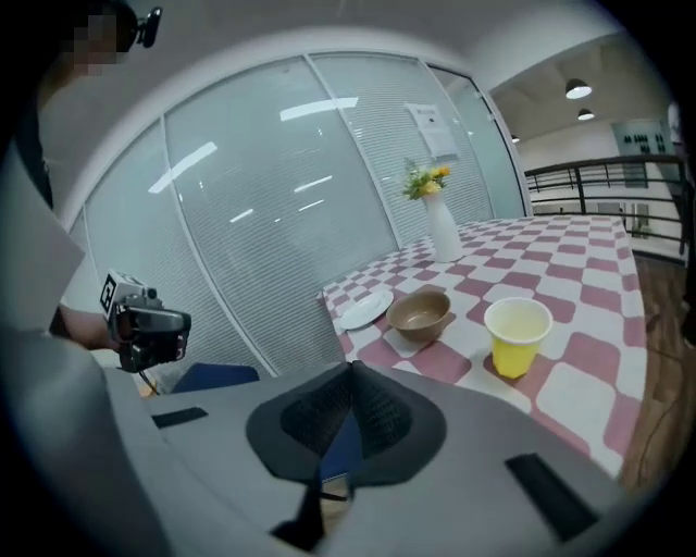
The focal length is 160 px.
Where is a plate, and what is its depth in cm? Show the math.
Location: (367, 307)
Opposite edges: (342, 327), (392, 294)
Size in pixels = √((392 − 342)² + (327 − 294)²) = 60 px
Real size ≈ 17.3 cm
Depth = focal length × real size ÷ size in pixels = 160 × 17.3 ÷ 60 = 46.1 cm
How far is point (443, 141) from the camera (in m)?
1.001
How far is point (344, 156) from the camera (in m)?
0.868
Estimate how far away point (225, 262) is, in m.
0.807
